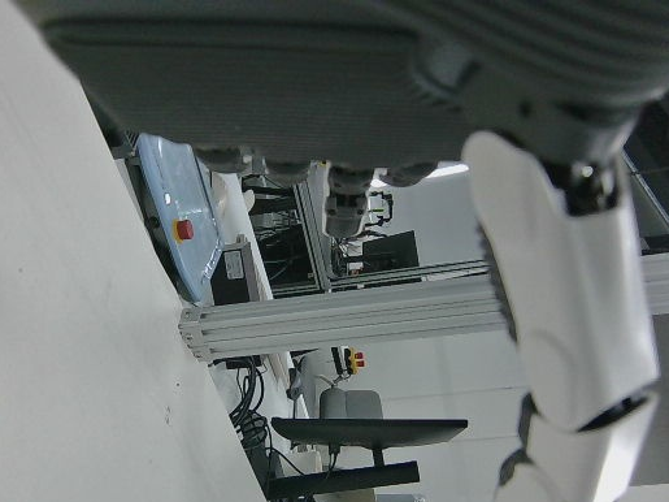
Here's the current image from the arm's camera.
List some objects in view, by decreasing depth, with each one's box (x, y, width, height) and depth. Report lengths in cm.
black monitor: [270, 417, 198, 33], 103.8 cm
red emergency stop button: [173, 220, 22, 23], 86.2 cm

